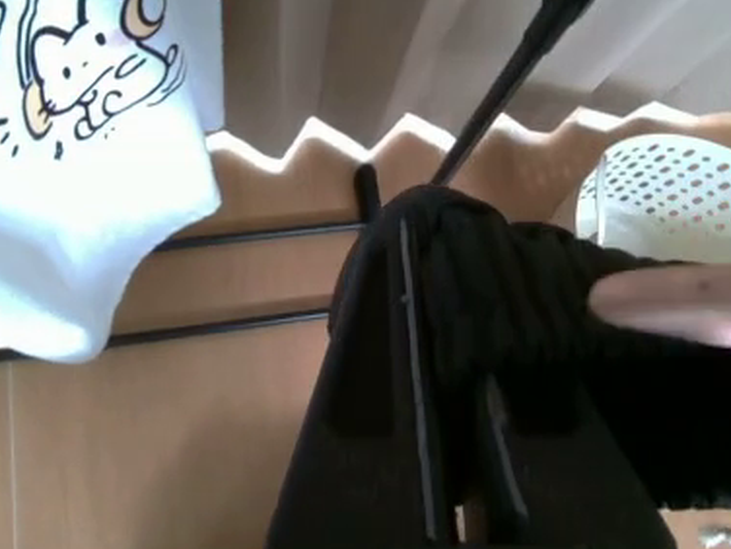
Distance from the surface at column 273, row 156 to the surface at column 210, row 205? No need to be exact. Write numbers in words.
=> Thirty-nine centimetres
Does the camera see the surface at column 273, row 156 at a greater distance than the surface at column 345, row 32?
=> Yes
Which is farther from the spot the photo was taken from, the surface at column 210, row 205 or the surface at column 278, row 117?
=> The surface at column 278, row 117
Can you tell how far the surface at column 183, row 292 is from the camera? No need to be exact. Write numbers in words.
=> One hundred sixteen centimetres
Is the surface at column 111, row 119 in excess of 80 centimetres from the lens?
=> No
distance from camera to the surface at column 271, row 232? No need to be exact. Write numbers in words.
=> One hundred twenty-one centimetres
